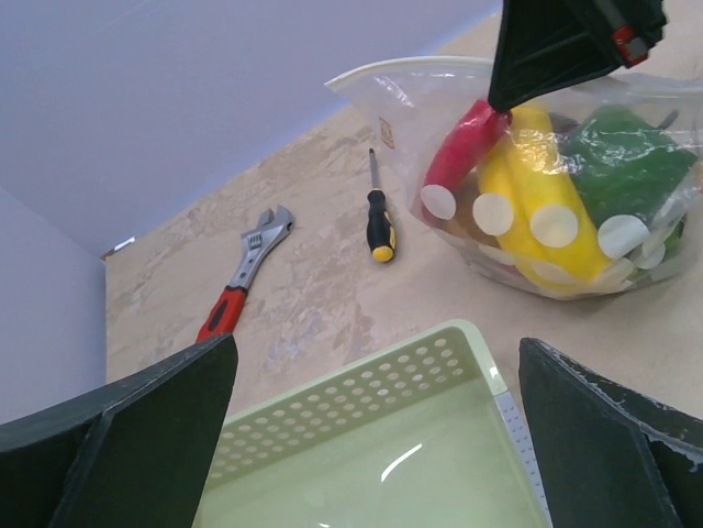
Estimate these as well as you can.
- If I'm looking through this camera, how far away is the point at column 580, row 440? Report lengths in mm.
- 93mm
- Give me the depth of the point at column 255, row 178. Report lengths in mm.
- 710mm
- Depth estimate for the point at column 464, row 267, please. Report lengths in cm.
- 45.5cm
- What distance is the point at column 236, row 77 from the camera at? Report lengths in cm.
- 67.3cm
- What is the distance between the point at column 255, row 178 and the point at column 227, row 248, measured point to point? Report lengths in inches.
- 5.0in
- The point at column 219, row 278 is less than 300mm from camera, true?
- no
